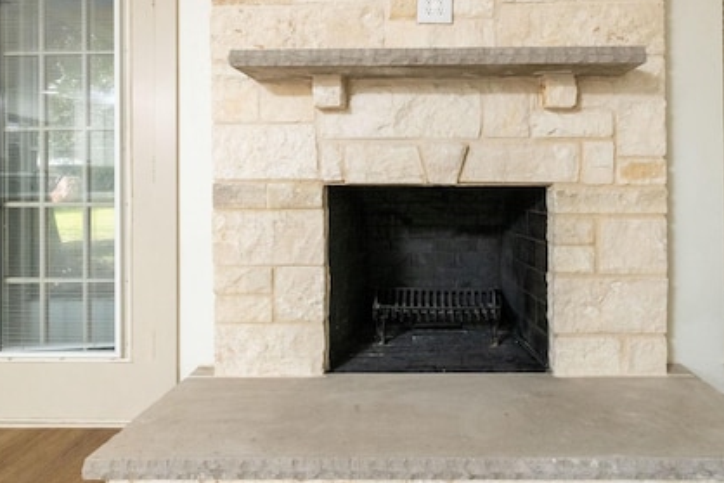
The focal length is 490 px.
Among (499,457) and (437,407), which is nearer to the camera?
(499,457)

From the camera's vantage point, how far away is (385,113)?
1693 mm

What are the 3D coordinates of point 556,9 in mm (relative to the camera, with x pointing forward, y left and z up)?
(1585, -688, 819)

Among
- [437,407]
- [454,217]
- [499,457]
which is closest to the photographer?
[499,457]

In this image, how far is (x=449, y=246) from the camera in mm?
2236

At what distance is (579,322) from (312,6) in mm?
1469

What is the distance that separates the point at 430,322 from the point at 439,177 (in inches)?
28.0

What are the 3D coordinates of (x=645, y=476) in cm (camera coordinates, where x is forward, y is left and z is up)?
(123, -72, -59)

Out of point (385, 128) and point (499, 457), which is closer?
point (499, 457)

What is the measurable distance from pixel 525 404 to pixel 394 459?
0.49 m

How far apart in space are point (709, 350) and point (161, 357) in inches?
82.3

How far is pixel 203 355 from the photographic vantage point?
6.70 ft

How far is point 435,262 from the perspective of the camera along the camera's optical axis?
2245 millimetres

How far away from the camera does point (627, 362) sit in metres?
1.67

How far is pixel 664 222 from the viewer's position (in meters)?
1.61

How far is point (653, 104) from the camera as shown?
5.17 ft

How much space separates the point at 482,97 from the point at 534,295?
2.60 feet

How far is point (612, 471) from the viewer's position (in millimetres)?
1234

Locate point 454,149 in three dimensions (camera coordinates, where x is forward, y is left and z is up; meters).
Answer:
(1.66, -0.33, 0.32)

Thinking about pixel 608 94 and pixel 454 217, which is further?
pixel 454 217

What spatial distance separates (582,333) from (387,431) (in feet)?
2.55

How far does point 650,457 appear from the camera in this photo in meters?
1.22

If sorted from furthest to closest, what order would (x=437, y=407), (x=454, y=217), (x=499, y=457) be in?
(x=454, y=217)
(x=437, y=407)
(x=499, y=457)
